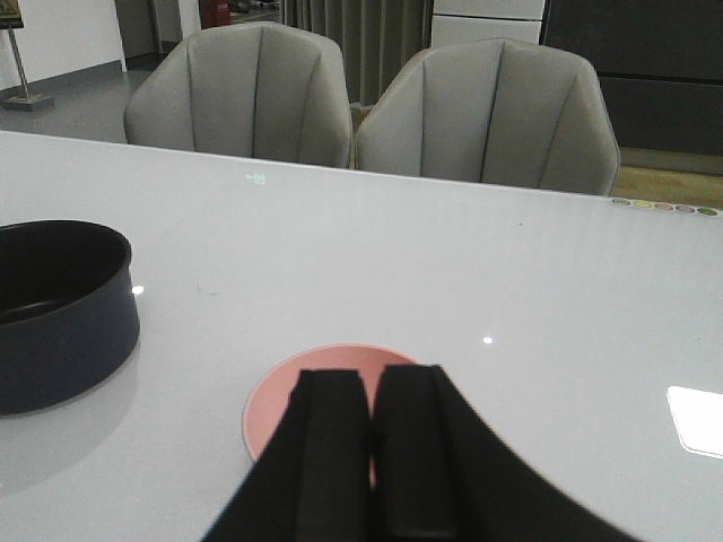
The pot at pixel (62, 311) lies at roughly 39 centimeters from the camera.
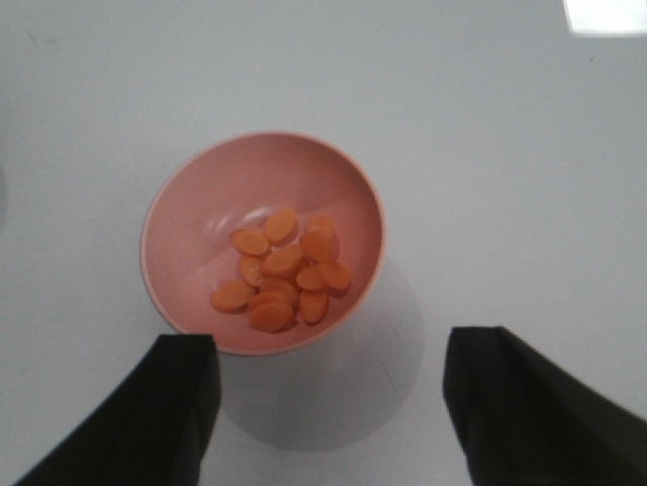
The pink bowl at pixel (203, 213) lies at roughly 32 centimeters from the camera.
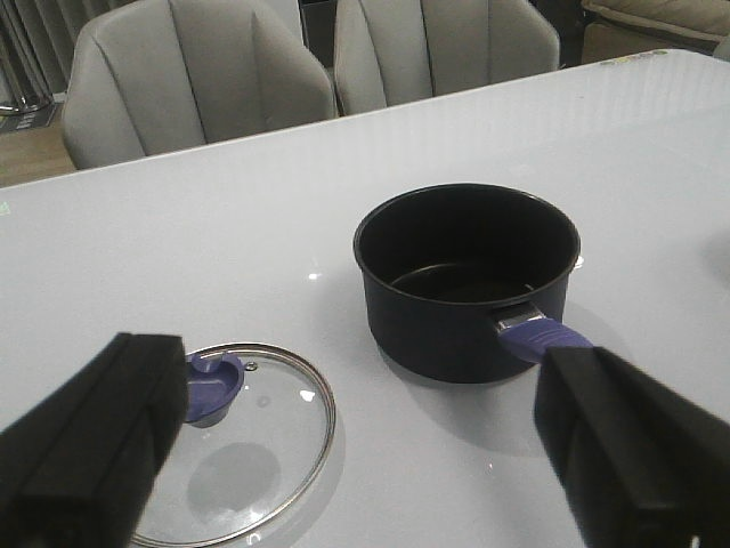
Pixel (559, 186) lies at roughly 66 centimeters from the camera.
